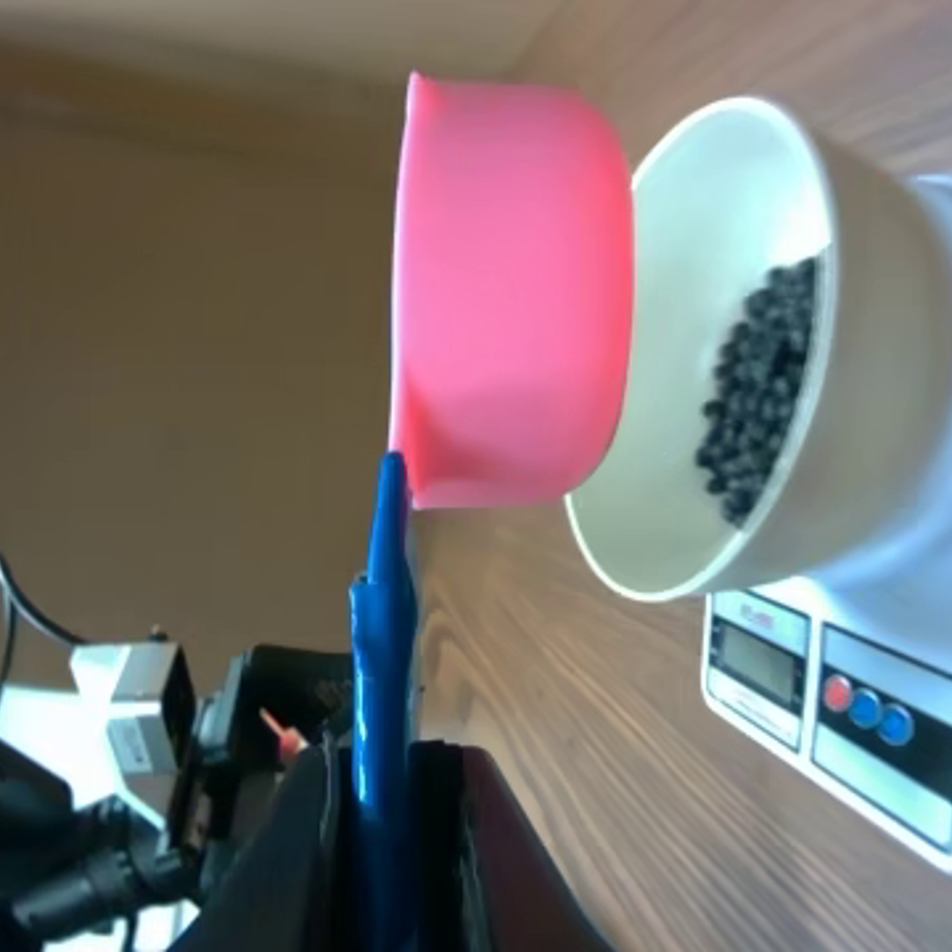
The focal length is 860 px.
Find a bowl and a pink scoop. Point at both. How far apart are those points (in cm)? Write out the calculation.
Bowl: at (760, 197), depth: about 31.4 cm
Pink scoop: at (511, 241), depth: about 12.7 cm
Difference across the image: about 13.4 cm
Depth difference = 31.4 - 12.7 = 18.7 cm
Straight-line distance = sqrt(difference across the image^2 + depth difference^2) = sqrt(13.4^2 + 18.7^2) = 23.0 cm
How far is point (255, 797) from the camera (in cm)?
39.4
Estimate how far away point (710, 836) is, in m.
0.403
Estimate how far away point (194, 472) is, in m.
1.044
